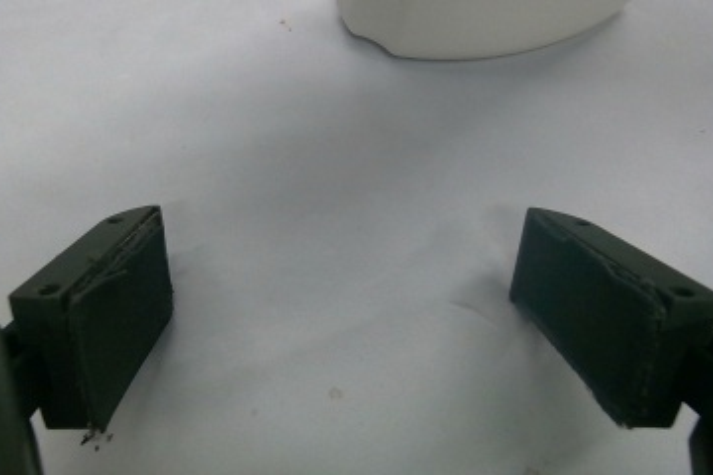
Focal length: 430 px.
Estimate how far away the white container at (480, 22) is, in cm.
14.2
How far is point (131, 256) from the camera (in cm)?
7.5
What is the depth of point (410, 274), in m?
0.106
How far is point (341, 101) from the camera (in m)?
0.128
